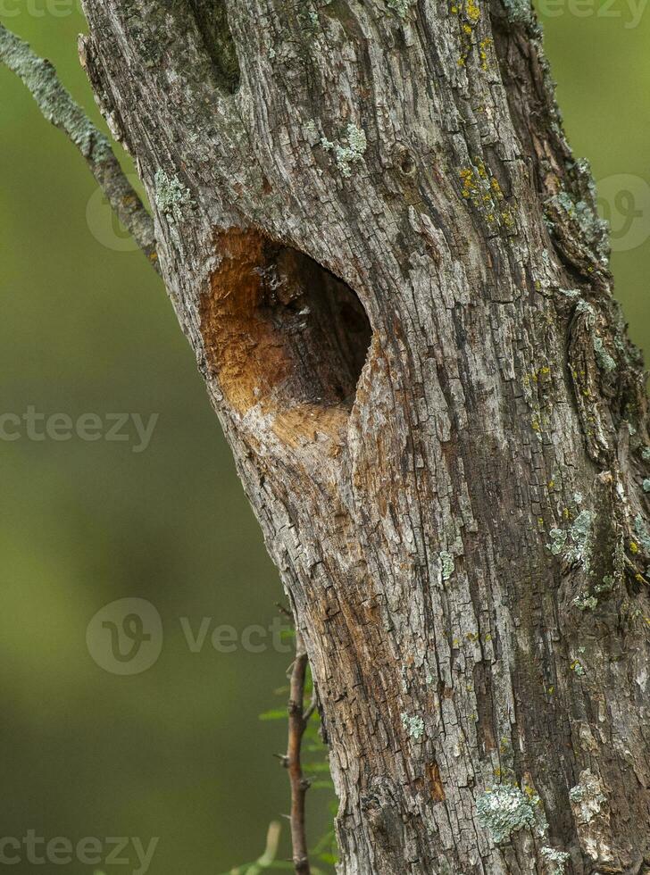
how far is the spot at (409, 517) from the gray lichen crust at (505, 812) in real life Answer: 10.9 cm
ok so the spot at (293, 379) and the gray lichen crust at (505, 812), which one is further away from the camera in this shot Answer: The spot at (293, 379)
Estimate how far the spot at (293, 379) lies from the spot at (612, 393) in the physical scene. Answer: 12.8 cm
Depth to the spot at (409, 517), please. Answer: 49.1 cm
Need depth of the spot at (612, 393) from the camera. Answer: 51.8 cm
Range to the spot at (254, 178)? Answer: 50.1 cm
